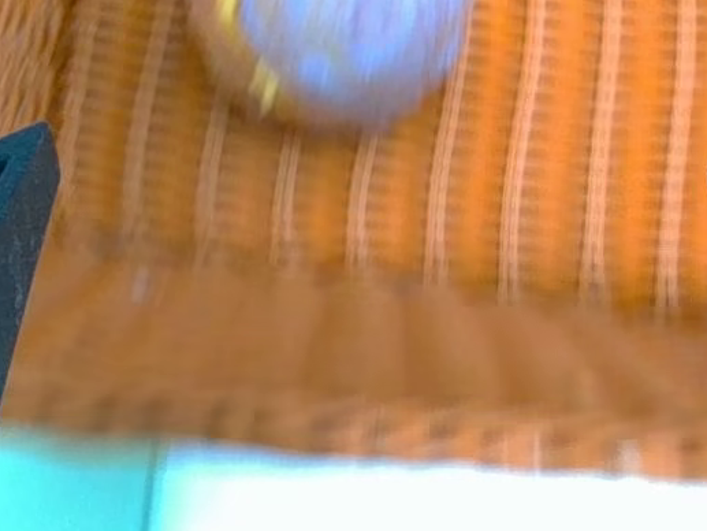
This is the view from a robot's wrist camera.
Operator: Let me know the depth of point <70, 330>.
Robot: 23.2 cm
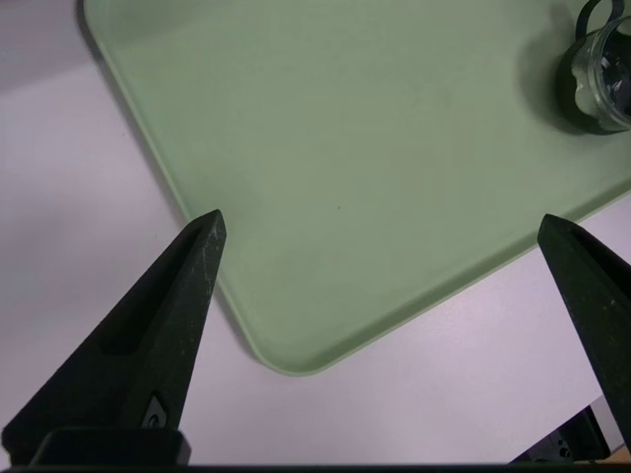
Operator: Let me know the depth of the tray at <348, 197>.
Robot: 28.2 cm
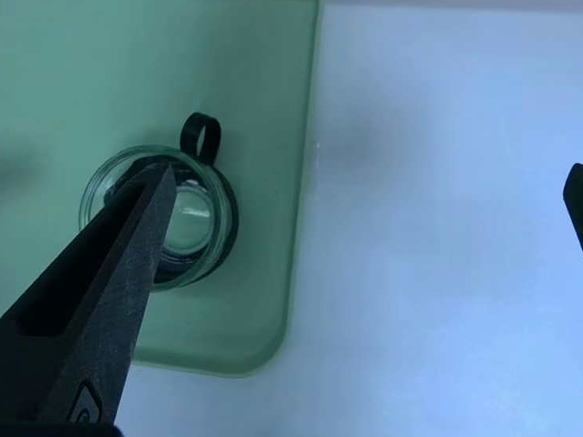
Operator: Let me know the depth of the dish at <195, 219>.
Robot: 31.8 cm
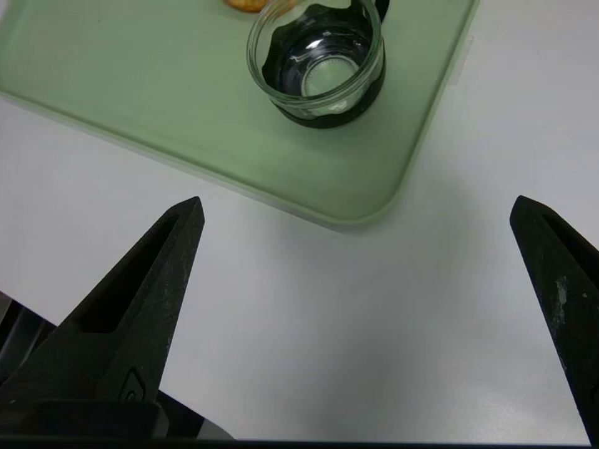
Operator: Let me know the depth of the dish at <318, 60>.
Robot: 27.1 cm
